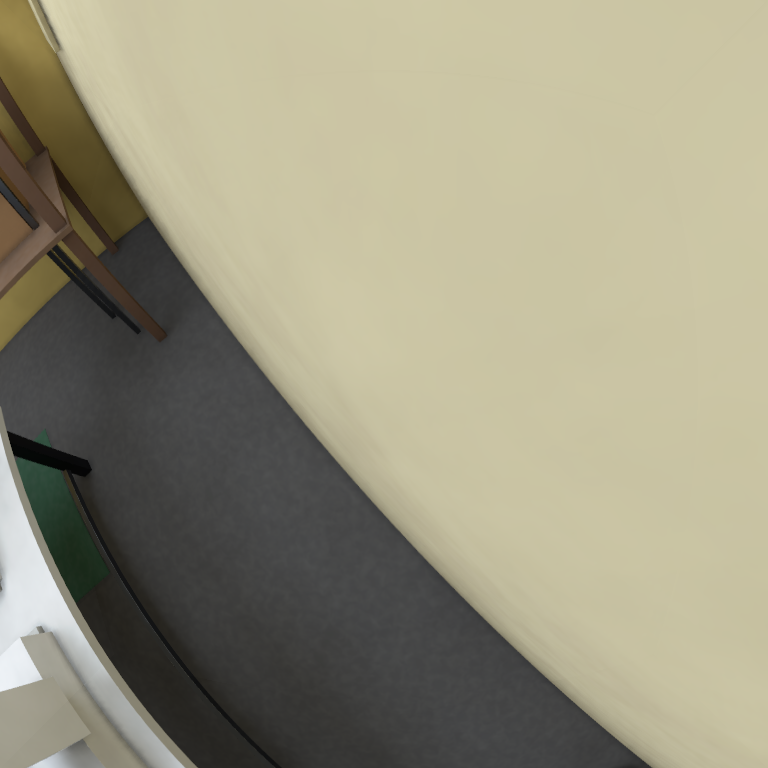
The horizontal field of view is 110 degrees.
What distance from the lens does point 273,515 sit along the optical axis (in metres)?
1.71

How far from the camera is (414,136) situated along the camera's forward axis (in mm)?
63

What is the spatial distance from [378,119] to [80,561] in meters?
2.43

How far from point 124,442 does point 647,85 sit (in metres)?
2.30

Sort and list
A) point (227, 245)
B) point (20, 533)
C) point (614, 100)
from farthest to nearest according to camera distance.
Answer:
point (20, 533) → point (227, 245) → point (614, 100)

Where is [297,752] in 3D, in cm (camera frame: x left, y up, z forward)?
(40.7, -173.2, 128.0)

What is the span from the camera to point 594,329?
61mm

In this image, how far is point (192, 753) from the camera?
48.36 inches

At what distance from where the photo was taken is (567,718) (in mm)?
1322

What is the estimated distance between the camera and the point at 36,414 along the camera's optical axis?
1851 mm

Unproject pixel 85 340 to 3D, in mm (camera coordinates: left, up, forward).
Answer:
(1888, 275, 2028)

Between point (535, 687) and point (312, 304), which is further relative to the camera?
point (535, 687)

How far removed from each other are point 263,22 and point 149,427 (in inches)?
85.42

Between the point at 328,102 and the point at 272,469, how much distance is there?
184.1cm

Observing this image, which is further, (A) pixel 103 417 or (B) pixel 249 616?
(A) pixel 103 417

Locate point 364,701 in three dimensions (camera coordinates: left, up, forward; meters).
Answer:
(0.087, -1.425, 1.398)

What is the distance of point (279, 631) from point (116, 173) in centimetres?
281.3

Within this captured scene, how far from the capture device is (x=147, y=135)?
28.5 cm

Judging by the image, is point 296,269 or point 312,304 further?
point 312,304

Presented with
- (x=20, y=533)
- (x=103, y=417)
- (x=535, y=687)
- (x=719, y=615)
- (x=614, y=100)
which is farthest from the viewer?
(x=103, y=417)

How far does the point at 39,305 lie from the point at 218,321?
1607mm

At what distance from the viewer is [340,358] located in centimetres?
23.9

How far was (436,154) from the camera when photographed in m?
0.06
